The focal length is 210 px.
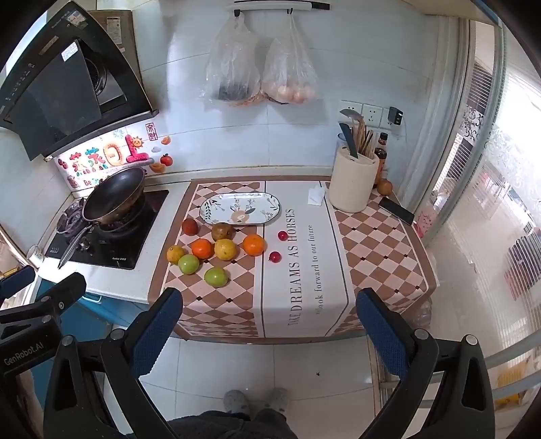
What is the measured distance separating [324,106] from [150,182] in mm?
825

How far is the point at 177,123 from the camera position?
681 millimetres

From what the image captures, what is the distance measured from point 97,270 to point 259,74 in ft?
2.887

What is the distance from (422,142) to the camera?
0.597 metres

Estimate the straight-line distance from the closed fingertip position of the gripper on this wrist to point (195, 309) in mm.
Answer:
472

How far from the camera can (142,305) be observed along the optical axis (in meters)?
0.539

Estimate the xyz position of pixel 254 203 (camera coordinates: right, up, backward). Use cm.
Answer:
(-5.2, 9.2, -74.7)

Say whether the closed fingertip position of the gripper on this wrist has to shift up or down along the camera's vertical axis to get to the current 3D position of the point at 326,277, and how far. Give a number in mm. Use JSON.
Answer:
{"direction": "down", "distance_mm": 96}

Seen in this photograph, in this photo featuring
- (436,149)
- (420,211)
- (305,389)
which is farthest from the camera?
(305,389)

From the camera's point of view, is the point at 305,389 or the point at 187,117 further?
the point at 305,389

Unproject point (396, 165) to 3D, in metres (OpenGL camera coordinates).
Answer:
(0.595, 0.297, -0.813)

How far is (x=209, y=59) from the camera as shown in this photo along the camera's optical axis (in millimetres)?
431

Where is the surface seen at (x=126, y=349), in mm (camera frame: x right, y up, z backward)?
(-56, -47, -57)

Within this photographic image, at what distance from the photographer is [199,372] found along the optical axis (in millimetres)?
977

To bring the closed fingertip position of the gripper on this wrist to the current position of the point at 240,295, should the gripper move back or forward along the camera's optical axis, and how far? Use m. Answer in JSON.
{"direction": "forward", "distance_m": 0.395}

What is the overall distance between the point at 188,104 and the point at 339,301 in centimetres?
81.5

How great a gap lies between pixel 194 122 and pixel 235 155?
0.726ft

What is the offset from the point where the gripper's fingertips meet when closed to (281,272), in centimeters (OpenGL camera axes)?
(3.3, -8.1, -44.1)

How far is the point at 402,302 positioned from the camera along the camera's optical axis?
20.94 inches

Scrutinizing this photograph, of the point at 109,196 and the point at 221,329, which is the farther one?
the point at 109,196

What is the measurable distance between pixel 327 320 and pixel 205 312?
357 mm

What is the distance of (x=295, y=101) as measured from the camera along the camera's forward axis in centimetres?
54.7

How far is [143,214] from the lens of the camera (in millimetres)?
738

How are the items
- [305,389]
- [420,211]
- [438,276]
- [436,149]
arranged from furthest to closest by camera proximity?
[305,389] → [420,211] → [438,276] → [436,149]

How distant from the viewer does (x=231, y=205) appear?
0.745m

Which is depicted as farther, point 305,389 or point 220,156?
point 305,389

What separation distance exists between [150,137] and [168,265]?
54.2cm
